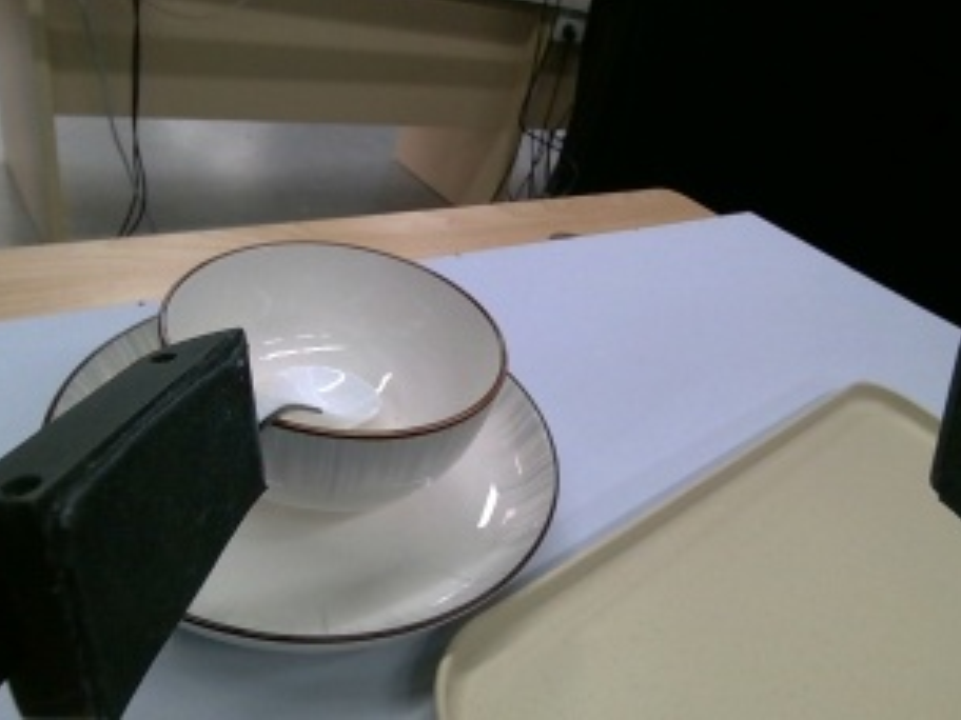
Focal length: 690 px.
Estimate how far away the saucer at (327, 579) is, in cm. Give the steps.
True span ≈ 13.8 cm
Edge pixels: (200, 633), (556, 462)
Span in the image = √((556 − 200)² + (633 − 462)²) = 395 px
Depth = focal length × true span ÷ span in the image = 690 × 13.8 ÷ 395 = 24.1 cm
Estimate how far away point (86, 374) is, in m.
0.25
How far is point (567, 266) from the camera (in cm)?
50.3
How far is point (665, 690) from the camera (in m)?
0.23
